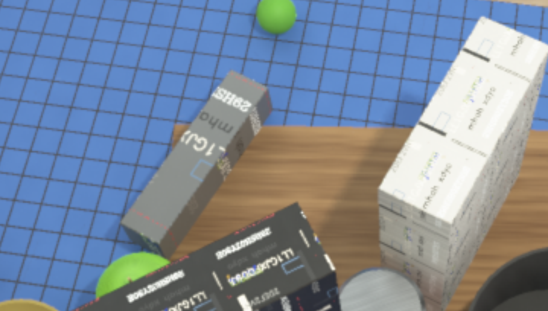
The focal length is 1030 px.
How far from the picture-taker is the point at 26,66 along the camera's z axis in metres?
1.07

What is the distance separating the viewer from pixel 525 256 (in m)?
0.82

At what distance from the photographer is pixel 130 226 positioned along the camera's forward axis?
931 millimetres

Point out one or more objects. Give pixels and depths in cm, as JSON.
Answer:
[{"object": "ball", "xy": [276, 14], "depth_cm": 103.0}]

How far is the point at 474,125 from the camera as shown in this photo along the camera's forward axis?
2.435 ft

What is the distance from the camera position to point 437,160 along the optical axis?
732 mm

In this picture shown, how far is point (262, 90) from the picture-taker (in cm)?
98.1
